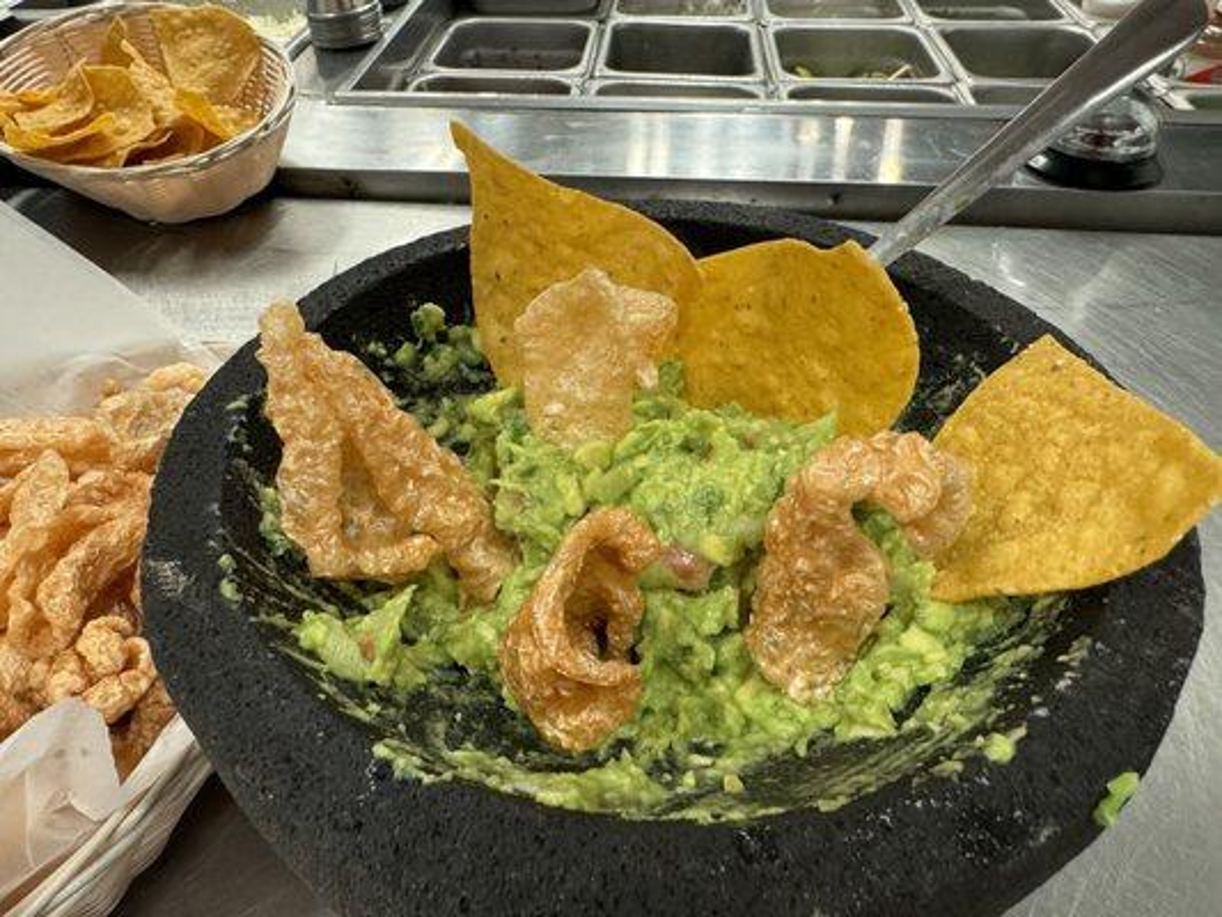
Input: In this picture, how far from the camera is the tortilla chip near (1067, 480)? Round it.
Output: About 0.28 m from the camera.
Input: depth of the spot at pixel (982, 571)
Round it.
Output: Roughly 0.28 m.
Input: depth from camera for the mashed avocado near (682, 626)
Round it.
Output: It's 0.29 m away.
Input: What's the straight distance from the mashed avocado near (682, 626) over to the tortilla chip near (1067, 480)? Round it.
Output: Estimated: 0.08 m.
Input: Based on this photo, what's the distance between the spot at pixel (888, 331) and the spot at pixel (982, 571)? Round it.
Output: Looks like 0.05 m.
Input: From the viewpoint of this shot, is the spot at pixel (890, 365) under 0.55 m away? Return a boolean.
Output: True
Input: What is the depth value of the spot at pixel (803, 409)? Round it.
Output: The depth is 0.33 m.
Input: How far does the spot at pixel (888, 331) lie from the point of view of this shot? Round it.
Output: Approximately 0.30 m.
